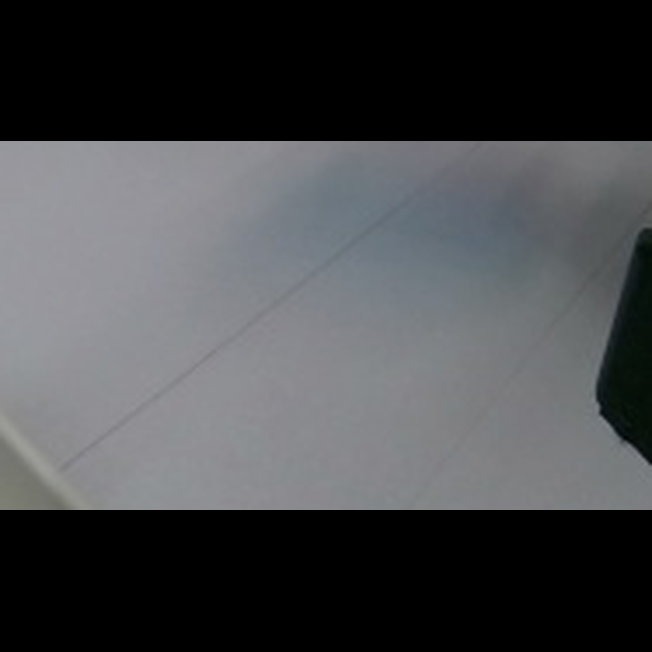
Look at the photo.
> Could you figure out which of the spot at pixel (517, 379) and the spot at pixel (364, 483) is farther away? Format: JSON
{"result": "spot at pixel (517, 379)"}
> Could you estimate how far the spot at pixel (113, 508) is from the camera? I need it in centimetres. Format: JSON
{"result_cm": 24.0}
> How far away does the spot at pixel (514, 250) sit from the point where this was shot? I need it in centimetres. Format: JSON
{"result_cm": 40.7}
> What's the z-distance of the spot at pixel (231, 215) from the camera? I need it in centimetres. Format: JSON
{"result_cm": 34.7}
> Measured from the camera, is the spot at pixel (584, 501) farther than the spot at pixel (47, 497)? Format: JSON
{"result": true}
